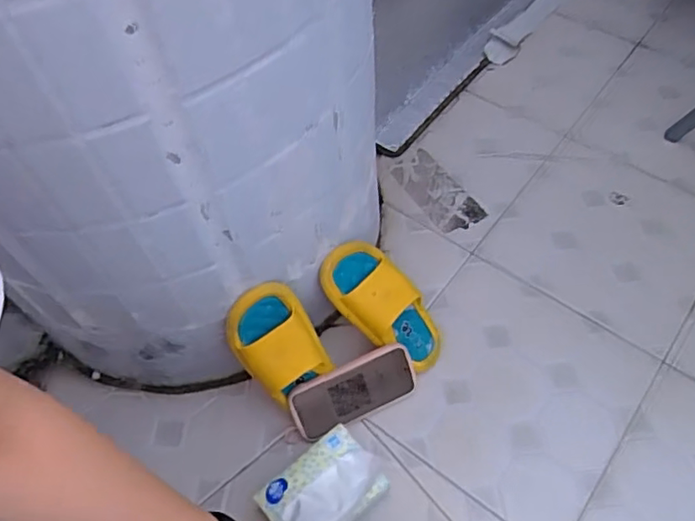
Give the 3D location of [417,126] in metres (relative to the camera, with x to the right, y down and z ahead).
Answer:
(0.125, -0.240, 1.058)

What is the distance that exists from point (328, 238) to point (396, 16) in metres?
0.519

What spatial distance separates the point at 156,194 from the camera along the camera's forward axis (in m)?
0.494

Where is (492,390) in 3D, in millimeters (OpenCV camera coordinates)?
(196, 175, 790)

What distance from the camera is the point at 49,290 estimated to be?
60.5 centimetres

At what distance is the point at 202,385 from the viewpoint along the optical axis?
0.805m

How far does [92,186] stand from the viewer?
1.508ft

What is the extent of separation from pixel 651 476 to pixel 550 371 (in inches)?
6.79

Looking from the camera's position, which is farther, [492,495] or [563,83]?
[563,83]

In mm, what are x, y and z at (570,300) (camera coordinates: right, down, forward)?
(326, 58, 854)

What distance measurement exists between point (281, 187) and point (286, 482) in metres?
0.338

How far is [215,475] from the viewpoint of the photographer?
0.734 metres

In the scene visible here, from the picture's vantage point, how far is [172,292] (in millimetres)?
614

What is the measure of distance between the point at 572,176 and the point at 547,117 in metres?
0.141

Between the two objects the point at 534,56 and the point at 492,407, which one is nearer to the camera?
the point at 492,407

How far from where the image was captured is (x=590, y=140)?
3.442ft

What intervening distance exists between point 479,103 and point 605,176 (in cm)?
26.8

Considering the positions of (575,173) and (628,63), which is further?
(628,63)

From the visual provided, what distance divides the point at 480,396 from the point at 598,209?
390 millimetres

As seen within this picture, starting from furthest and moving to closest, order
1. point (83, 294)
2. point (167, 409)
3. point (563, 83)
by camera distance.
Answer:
point (563, 83), point (167, 409), point (83, 294)

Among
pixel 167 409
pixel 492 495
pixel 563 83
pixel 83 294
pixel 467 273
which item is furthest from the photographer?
pixel 563 83

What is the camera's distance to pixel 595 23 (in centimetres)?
126.8

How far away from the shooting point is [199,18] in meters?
0.405
